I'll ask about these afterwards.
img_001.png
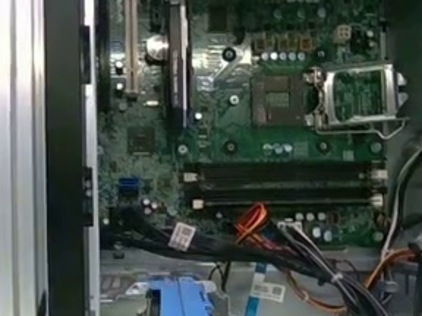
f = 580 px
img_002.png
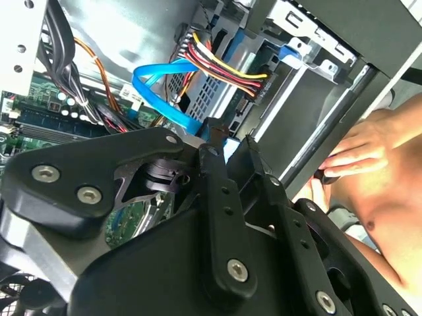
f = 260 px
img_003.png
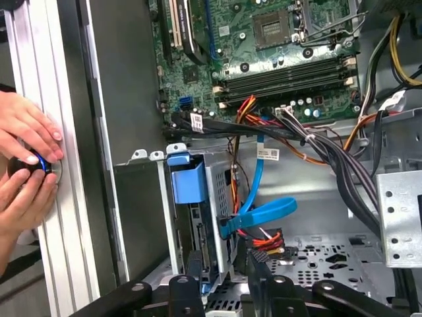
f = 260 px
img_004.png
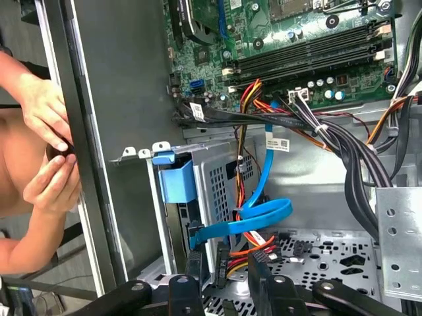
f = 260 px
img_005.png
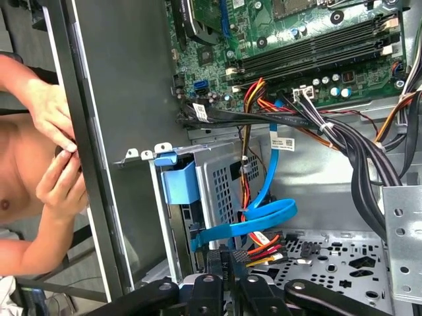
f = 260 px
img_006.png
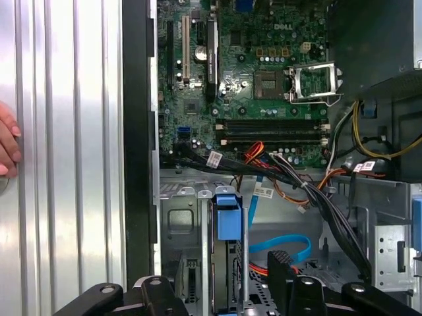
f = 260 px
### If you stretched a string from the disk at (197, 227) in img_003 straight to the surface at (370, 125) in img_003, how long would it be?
Just about 19.9 cm.

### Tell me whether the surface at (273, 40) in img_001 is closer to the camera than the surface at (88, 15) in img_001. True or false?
False

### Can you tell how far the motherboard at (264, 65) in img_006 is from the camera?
About 37.0 cm.

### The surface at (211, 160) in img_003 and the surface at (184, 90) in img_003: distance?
Looks like 15.7 cm.

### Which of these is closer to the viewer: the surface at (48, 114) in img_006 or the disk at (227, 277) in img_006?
Looks like the disk at (227, 277) in img_006.

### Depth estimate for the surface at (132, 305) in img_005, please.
Depth: 9.2 cm.

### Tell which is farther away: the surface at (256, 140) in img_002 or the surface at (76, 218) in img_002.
My answer is the surface at (256, 140) in img_002.

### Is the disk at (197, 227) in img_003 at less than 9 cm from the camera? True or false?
False

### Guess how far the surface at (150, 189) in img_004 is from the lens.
Looks like 29.5 cm.

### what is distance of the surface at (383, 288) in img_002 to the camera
Estimated at 8.4 cm.

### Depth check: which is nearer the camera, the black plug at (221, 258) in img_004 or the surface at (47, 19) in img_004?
The black plug at (221, 258) in img_004, by the look of it.

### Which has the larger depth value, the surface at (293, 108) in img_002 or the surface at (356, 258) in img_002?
My answer is the surface at (293, 108) in img_002.

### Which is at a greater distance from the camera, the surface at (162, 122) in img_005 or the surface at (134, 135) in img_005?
The surface at (162, 122) in img_005.

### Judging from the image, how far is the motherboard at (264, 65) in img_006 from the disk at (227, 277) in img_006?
approx 28.3 cm

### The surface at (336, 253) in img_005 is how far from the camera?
Depth: 26.3 cm.

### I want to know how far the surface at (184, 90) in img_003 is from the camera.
Depth: 35.1 cm.

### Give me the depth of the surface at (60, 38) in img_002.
It's 15.0 cm away.

